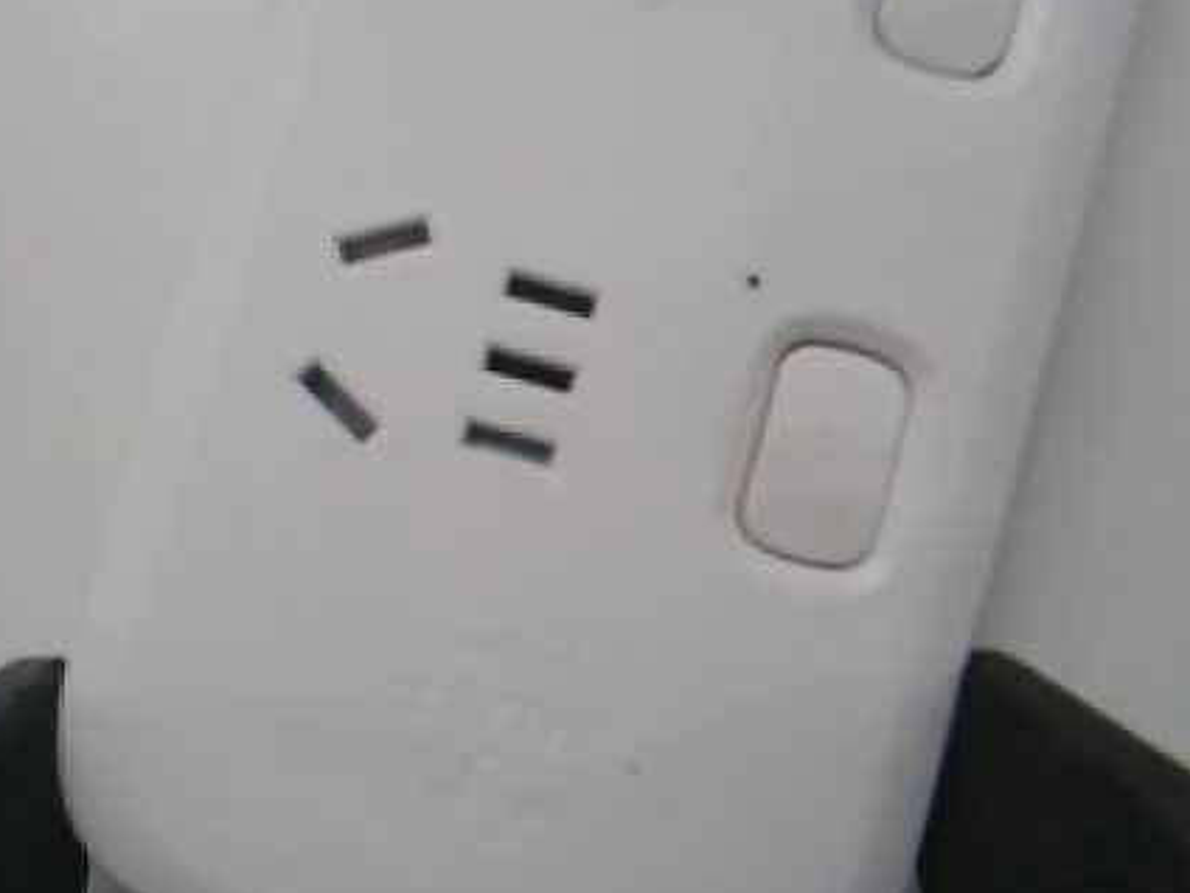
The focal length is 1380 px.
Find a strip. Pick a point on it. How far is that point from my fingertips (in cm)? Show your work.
Where the fingertips would meet: at (513, 811), depth ≈ 12.0 cm
Strip: at (554, 678), depth ≈ 10.8 cm
Forward = object depth - fingertip depth = 10.8 - 12.0 = -1.2 cm
Right of the fingertips ≈ 0.3 cm
Down from the fingertips ≈ -1.3 cm
Straight-line distance = sqrt(forward^2 + right^2 + down^2) = sqrt((-1.2)^2 + 0.3^2 + (-1.3)^2) = 1.8 cm
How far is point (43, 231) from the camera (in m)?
0.14
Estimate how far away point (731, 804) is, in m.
0.11
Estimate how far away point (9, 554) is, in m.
0.14
